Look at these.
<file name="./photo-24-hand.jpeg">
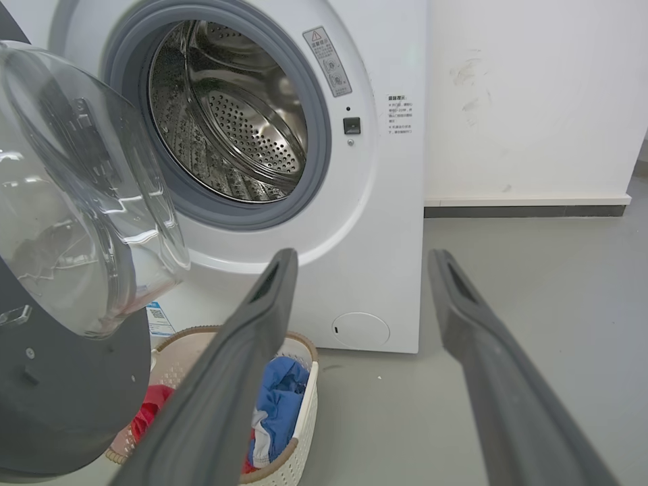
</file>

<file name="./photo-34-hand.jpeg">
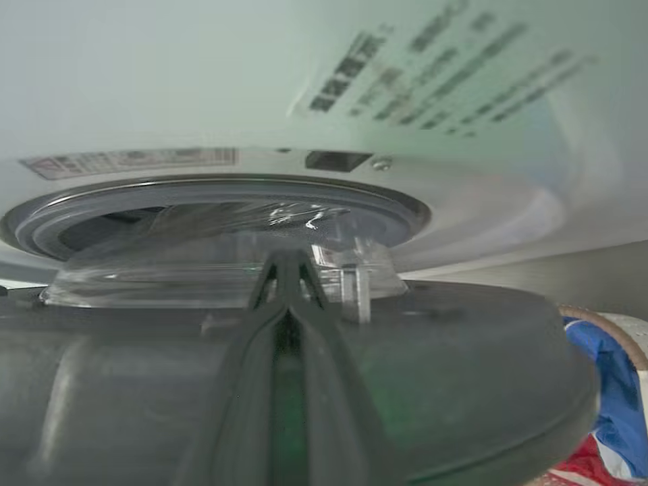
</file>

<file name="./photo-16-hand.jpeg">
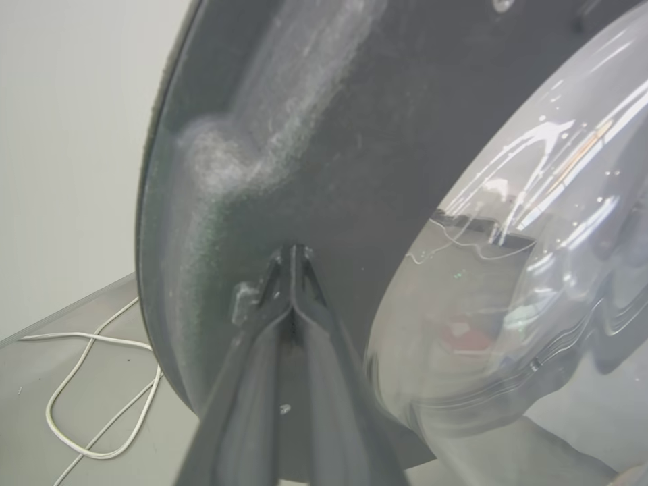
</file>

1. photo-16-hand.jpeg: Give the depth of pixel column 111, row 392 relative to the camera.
It's 25.0 in away.
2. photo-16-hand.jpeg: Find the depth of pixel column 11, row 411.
23.1 in from the camera.
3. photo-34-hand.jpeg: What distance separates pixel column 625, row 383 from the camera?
About 14.9 in from the camera.
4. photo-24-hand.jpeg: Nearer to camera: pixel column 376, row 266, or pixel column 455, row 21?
The nearer one is pixel column 376, row 266.
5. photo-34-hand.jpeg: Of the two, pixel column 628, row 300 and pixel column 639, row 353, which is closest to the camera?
Pixel column 639, row 353, by the look of it.
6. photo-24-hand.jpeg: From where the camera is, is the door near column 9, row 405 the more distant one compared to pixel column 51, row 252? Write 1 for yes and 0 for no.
0
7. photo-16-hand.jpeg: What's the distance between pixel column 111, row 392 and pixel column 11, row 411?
Straight line: 7.3 in.
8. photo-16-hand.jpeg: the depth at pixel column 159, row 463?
Roughly 21.1 in from the viewpoint.
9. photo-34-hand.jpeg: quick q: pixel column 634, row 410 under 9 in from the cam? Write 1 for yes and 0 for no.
0
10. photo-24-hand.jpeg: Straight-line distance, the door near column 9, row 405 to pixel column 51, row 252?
4.2 in
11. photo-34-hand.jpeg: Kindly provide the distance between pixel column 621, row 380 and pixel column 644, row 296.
About 5.1 in, straight-line.
